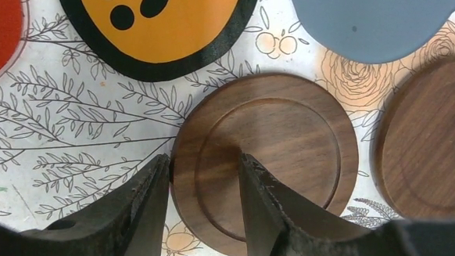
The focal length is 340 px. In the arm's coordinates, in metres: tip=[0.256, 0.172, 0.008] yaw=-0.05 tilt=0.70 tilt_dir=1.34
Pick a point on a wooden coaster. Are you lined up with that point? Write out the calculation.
Wooden coaster: pixel (272, 117)
Going straight down, the gripper lands at: (203, 162)
Offset right in the image ≈ 0.031 m
Offset up in the image ≈ 0.020 m
Image right, in the arm's axes = (cos(yaw), sin(yaw)) = (cos(-0.05), sin(-0.05)) = (0.999, -0.050)
Image up, in the arm's axes = (-sin(yaw), cos(yaw)) = (0.050, 0.999)
Move = offset right * image right + offset up * image up = 0.031 * (0.999, -0.050) + 0.020 * (0.050, 0.999) = (0.032, 0.018) m
New position = tip + move = (0.256, 0.172) + (0.032, 0.018) = (0.288, 0.190) m
Distance to move = sqrt(0.032^2 + 0.018^2) = 0.037 m
Lined up (within 0.02 m)? 0.037 >= 0.02, so no
